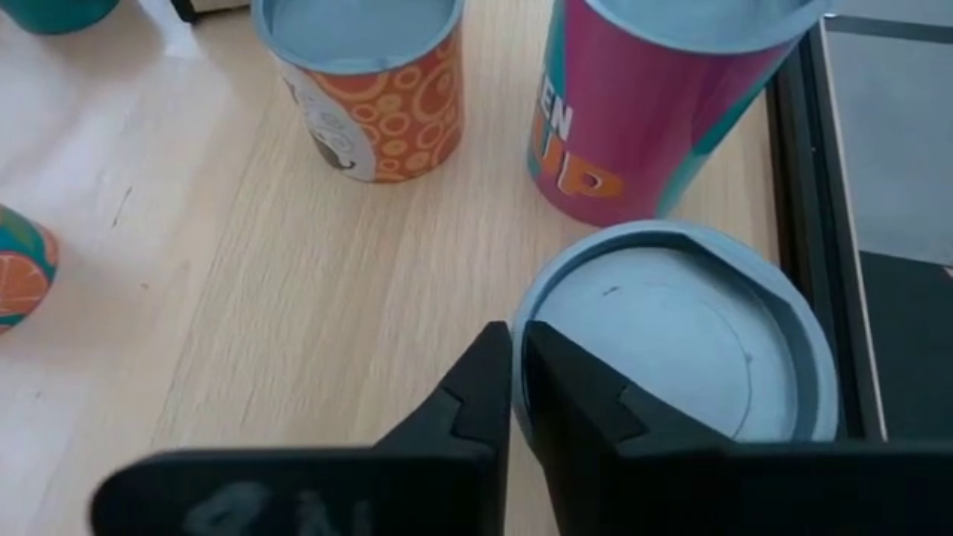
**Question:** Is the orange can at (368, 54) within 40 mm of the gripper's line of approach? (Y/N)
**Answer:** N

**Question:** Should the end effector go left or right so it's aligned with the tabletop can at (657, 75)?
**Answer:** right

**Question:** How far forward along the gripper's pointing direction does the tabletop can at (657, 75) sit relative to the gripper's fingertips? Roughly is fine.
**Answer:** 2 cm

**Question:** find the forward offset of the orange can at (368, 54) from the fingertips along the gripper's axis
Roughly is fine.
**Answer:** 6 cm

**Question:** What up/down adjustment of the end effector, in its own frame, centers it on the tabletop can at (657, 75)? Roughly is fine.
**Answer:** up by 6 cm

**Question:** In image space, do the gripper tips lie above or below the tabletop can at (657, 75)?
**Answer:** below

